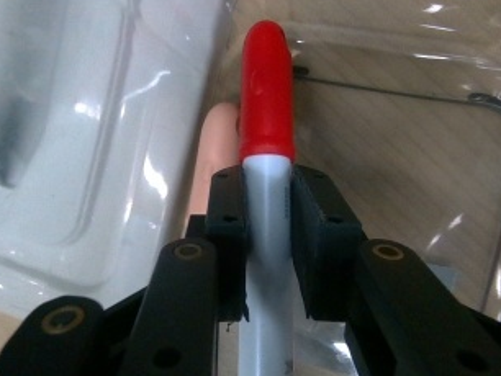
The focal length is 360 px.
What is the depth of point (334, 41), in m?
0.132
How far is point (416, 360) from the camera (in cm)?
4.8
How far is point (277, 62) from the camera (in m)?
0.104
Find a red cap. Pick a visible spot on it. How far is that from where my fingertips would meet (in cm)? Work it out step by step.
Where the fingertips would meet: pixel (260, 202), depth ≈ 11.2 cm
Red cap: pixel (267, 67), depth ≈ 10.2 cm
Ahead = object depth - fingertip depth = 10.2 - 11.2 = -1.0 cm
Right of the fingertips ≈ 0.1 cm
Down from the fingertips ≈ -3.9 cm
Straight-line distance = sqrt(ahead^2 + right^2 + down^2) = sqrt((-1.0)^2 + 0.1^2 + (-3.9)^2) = 4.0 cm
